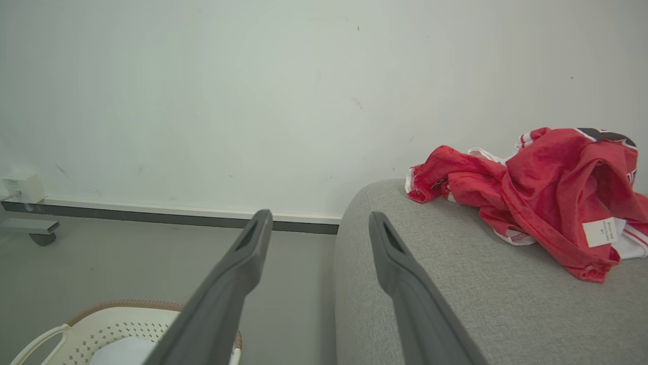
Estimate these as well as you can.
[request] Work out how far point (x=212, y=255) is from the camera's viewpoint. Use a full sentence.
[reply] Looking through the camera, point (x=212, y=255) is about 74.4 cm away.
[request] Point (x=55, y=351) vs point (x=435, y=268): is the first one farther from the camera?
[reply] yes
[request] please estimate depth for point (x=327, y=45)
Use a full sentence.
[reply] Looking through the camera, point (x=327, y=45) is about 57.3 cm away.
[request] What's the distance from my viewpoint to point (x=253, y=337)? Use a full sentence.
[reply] Point (x=253, y=337) appears at a camera distance of 54.1 cm.
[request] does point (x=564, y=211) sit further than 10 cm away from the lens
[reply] yes
